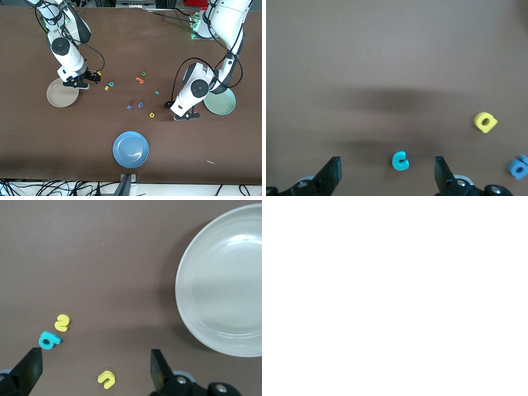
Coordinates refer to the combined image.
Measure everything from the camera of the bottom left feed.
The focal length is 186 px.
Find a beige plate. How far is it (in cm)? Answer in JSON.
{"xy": [228, 280], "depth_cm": 25.7}
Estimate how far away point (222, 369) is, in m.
0.284
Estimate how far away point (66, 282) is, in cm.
28.1
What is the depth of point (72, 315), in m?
0.289
